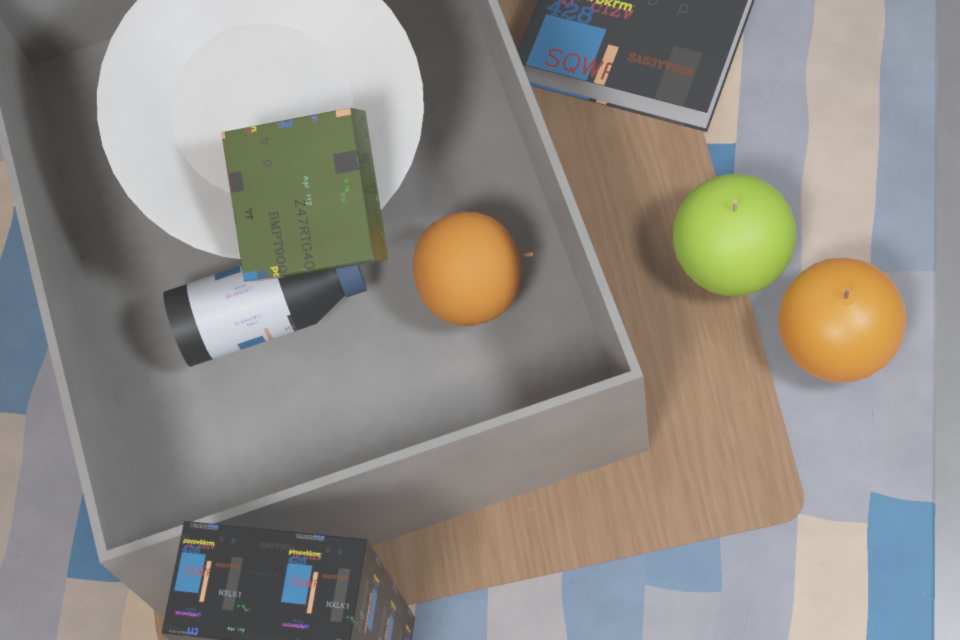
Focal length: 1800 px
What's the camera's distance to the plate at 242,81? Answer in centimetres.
about 106.9cm
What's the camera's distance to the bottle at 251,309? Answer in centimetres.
about 106.9cm
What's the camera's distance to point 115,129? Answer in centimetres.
about 104.3cm
